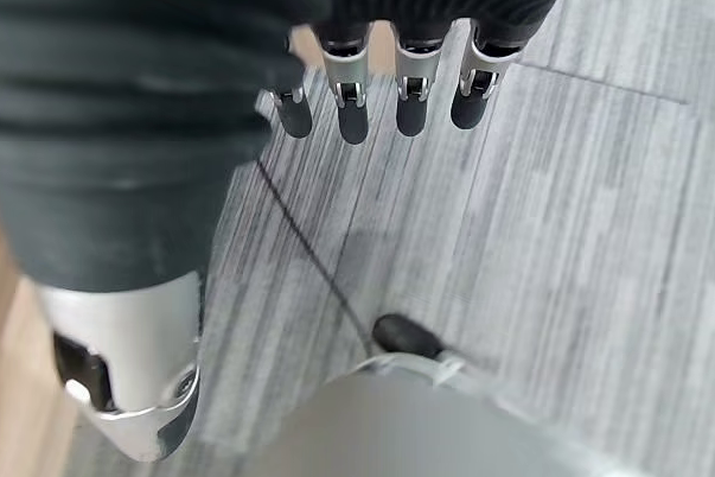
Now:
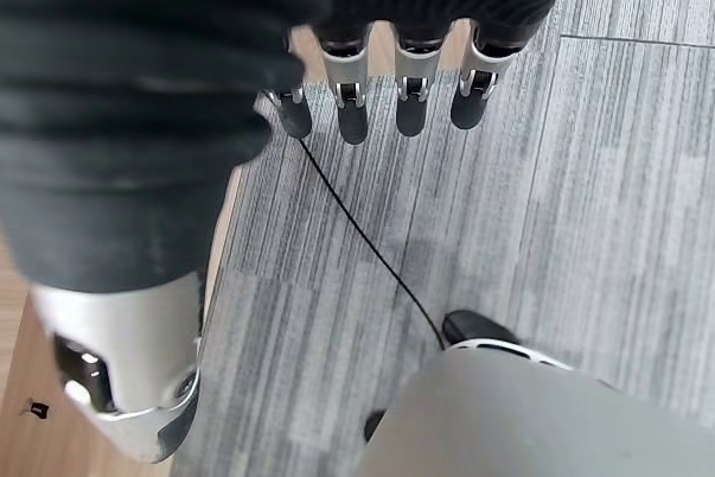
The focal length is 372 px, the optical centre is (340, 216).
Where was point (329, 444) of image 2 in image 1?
[246, 446]
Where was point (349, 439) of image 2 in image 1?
[268, 441]
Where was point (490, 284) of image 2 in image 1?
[422, 290]
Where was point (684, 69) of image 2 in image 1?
[610, 107]
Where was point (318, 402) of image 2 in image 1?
[237, 404]
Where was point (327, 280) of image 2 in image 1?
[257, 275]
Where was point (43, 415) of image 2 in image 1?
out of view
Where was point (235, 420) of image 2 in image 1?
hidden
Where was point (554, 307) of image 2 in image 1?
[477, 316]
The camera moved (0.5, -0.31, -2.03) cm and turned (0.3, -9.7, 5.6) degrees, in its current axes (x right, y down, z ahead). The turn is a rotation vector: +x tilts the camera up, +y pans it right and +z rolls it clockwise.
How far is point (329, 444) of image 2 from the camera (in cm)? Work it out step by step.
In image 1: (246, 446)
Lens distortion: small
Corrected for the turn = (246, 446) rotated by (-0.3, 9.7, -5.6) degrees = (333, 448)
Shift in x = 333 - 329 = 4 px, too small to triangulate
Estimated depth: about 60.9 cm
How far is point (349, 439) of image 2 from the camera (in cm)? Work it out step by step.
In image 1: (268, 441)
Lens distortion: small
Corrected for the turn = (268, 441) rotated by (-0.3, 9.7, -5.6) degrees = (354, 444)
Shift in x = 354 - 349 = 5 px, too small to triangulate
Estimated depth: about 60.2 cm
